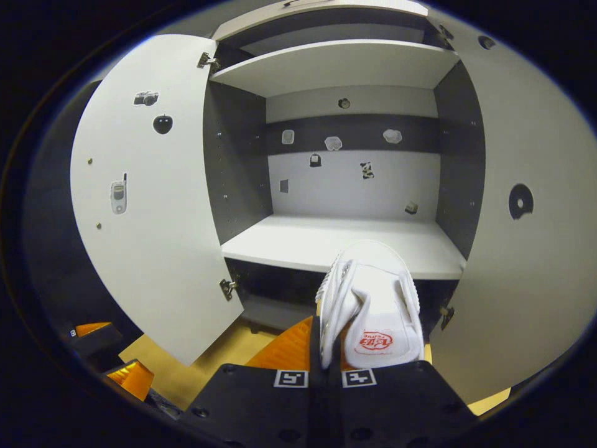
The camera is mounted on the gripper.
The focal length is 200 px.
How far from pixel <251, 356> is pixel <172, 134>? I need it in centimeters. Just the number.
60.1

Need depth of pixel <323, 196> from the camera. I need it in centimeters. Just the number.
56.5

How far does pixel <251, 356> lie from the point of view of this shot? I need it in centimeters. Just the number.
41.3

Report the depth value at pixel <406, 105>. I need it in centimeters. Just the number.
37.5

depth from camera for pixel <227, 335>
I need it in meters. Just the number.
0.494

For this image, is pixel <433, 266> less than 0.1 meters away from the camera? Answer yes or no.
No.

